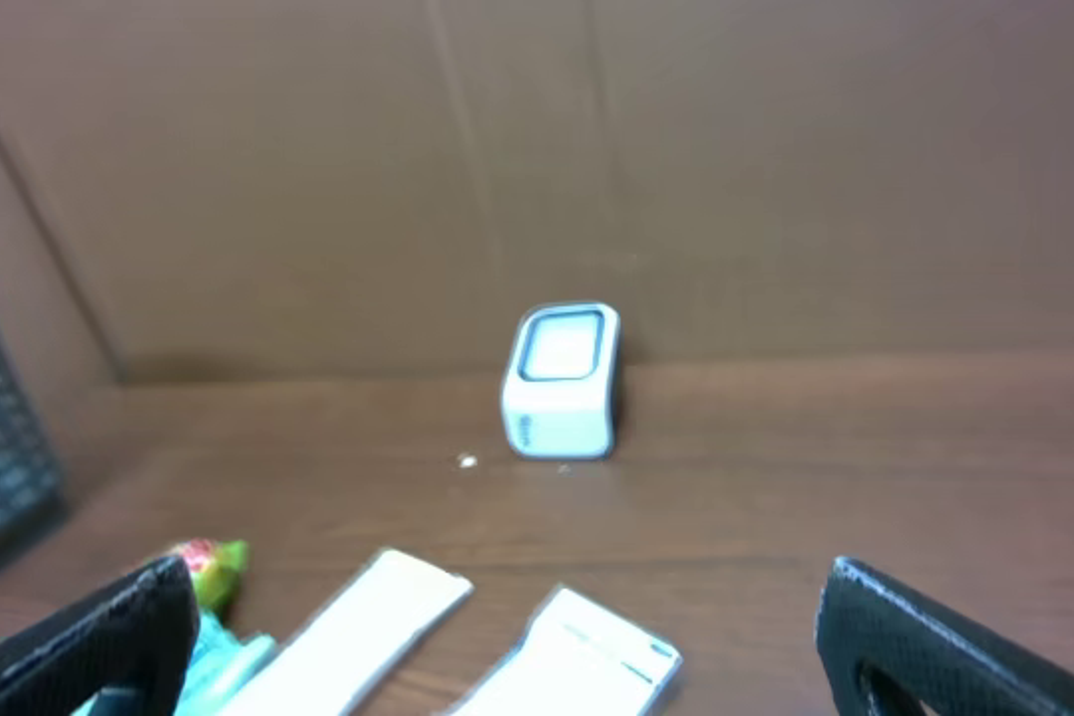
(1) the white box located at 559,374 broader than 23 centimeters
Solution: No.
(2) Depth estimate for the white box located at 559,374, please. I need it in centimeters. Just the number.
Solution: 54.3
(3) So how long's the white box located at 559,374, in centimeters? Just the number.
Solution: 14.4
